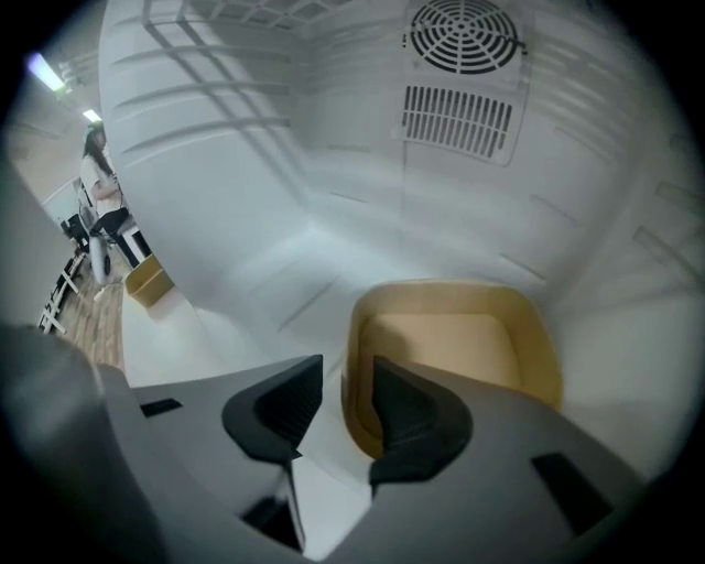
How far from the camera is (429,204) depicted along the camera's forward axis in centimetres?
15.0

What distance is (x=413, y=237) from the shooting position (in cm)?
18.1

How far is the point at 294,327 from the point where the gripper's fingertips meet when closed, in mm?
70

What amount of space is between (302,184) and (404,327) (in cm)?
23.0

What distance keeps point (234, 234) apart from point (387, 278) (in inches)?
7.60

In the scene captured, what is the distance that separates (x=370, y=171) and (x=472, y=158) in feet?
0.334

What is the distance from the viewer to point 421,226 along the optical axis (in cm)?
16.9

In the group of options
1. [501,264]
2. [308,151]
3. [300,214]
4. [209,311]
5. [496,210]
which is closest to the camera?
[496,210]

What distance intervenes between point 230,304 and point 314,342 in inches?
4.48

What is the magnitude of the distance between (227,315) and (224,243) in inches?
3.32

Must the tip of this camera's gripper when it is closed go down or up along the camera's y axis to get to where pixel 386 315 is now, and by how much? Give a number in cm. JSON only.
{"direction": "up", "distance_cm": 2.0}

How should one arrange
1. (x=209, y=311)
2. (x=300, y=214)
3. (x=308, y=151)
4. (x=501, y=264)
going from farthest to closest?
(x=300, y=214)
(x=308, y=151)
(x=209, y=311)
(x=501, y=264)

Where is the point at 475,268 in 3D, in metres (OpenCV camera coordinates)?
(0.133, -0.011, 0.155)

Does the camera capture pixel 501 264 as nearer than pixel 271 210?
Yes

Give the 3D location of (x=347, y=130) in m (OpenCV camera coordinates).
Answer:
(-0.004, -0.161, 0.146)

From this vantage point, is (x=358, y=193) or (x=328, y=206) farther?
(x=328, y=206)

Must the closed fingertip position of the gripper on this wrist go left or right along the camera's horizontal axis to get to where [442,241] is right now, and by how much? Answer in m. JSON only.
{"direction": "right", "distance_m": 0.104}

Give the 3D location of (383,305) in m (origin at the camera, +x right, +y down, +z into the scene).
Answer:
(0.027, 0.023, 0.137)

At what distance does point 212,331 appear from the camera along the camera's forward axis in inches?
5.82

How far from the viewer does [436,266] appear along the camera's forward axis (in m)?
0.182

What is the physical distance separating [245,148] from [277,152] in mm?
42

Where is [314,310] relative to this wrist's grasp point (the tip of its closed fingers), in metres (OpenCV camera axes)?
(-0.031, -0.020, 0.062)

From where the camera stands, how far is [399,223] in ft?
0.597

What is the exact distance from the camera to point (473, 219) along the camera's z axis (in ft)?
0.433

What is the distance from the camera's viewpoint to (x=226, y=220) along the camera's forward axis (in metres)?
0.158

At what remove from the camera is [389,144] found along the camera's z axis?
0.135 m

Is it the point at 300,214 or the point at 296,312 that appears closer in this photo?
the point at 296,312
